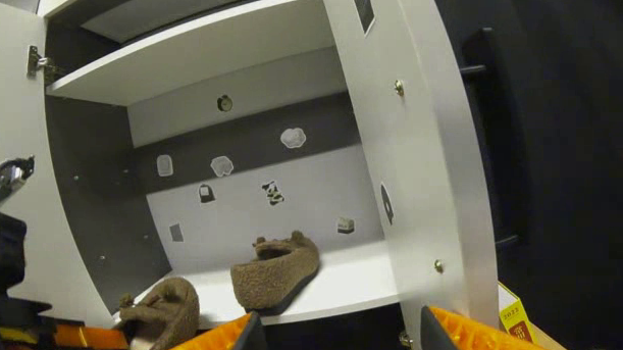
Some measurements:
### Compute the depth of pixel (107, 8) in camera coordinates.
50.3 cm

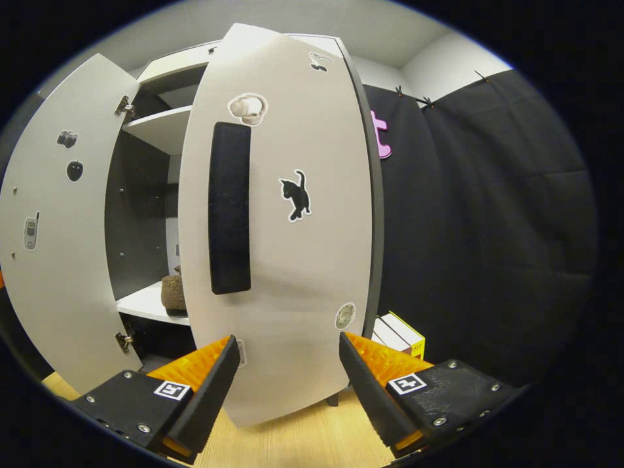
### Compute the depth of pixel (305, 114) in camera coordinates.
24.7 cm

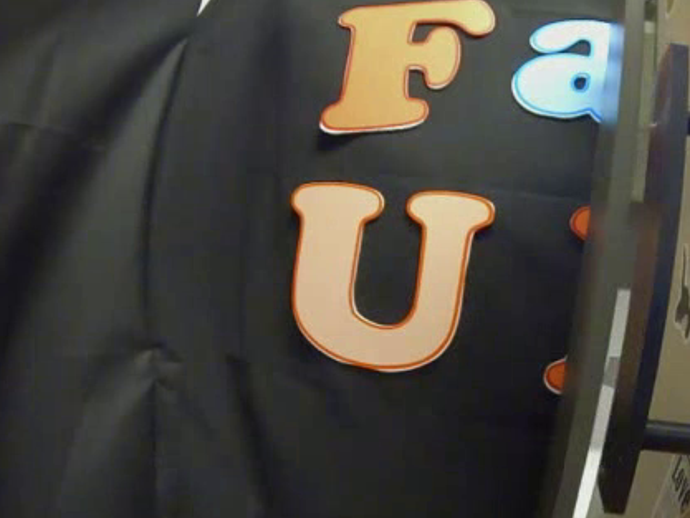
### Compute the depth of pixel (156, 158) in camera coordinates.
90.1 cm

